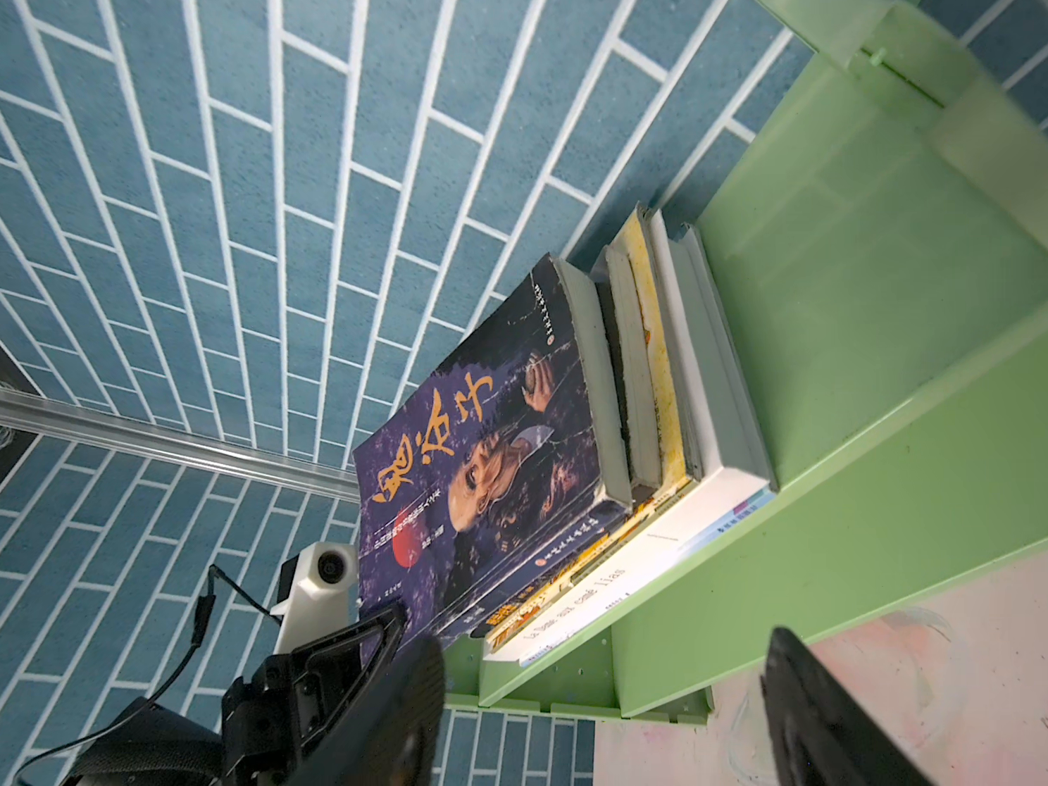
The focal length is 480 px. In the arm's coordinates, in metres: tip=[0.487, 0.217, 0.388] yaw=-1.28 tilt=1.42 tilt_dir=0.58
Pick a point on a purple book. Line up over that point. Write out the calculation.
Purple book: at (491, 464)
Spot straight below the gripper: (916, 716)
Error right in the picture ≈ -0.118 m
Error up in the picture ≈ 0.116 m
Picture right, in the arm's axes = (cos(yaw), sin(yaw)) = (cos(-1.28), sin(-1.28)) = (0.287, -0.958)
Picture up, in the arm's axes = (-sin(yaw), cos(yaw)) = (0.958, 0.287)
Move = error right × picture right + error up × picture up = -0.118 × (0.287, -0.958) + 0.116 × (0.958, 0.287) = (0.077, 0.146) m
Goal = tip + move = (0.487, 0.217) + (0.077, 0.146) = (0.564, 0.363) m
Distance to move = √(0.077² + 0.146²) = 0.165 m
Lined up before moving (within 0.02 m)? 0.165 ≥ 0.02, so no
